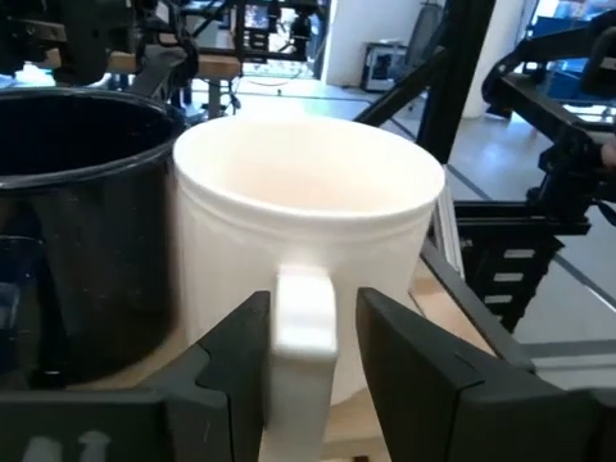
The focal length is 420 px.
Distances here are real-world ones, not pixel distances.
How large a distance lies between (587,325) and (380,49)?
362.0 centimetres

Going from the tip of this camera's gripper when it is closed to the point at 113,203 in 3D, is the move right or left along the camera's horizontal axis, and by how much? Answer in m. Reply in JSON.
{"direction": "left", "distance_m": 0.059}

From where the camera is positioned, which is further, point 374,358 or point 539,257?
point 539,257

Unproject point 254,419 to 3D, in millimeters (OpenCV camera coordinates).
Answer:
(-10, 35, 77)

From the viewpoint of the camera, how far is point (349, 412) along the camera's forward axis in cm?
15.7

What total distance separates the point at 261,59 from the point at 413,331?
2200mm

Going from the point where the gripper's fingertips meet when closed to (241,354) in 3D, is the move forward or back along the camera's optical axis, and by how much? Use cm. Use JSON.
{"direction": "back", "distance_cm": 4.0}

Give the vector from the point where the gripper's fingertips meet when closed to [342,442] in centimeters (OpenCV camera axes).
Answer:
(1.1, 5.5, 3.8)

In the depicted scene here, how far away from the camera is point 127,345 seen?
153 millimetres

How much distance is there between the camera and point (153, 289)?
0.501 feet

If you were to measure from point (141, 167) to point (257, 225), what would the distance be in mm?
45

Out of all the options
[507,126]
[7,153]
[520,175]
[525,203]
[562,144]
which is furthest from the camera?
[507,126]

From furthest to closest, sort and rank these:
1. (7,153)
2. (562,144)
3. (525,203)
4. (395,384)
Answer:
1. (525,203)
2. (562,144)
3. (7,153)
4. (395,384)

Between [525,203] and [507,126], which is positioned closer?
[525,203]

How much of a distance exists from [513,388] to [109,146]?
7.28 inches

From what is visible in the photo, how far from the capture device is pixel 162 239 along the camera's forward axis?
0.147 m

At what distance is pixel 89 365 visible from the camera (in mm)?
145

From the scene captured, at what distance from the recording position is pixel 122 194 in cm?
12.0

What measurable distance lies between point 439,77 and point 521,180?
296.9 cm

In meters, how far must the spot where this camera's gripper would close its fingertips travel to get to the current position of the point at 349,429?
0.068

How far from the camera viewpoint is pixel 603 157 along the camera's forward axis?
0.579 meters

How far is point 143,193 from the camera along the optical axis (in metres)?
0.127

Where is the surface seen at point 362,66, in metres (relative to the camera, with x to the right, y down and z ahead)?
(0.586, -1.812, 4.645)

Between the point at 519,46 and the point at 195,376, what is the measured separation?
33.78 inches

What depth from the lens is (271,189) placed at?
16.0 cm

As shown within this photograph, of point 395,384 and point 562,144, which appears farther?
point 562,144

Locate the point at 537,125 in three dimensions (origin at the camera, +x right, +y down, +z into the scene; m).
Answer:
(0.358, -0.166, 0.684)
